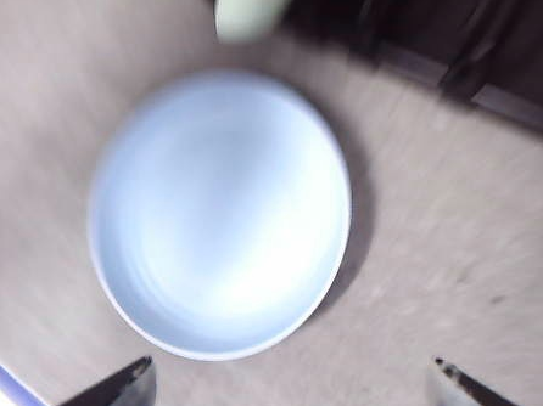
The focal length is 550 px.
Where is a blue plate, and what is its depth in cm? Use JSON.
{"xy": [220, 213], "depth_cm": 40.3}
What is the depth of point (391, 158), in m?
0.37
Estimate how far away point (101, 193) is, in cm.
40.9
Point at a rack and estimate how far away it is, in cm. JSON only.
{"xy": [535, 49], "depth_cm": 34.3}
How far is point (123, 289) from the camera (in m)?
0.40
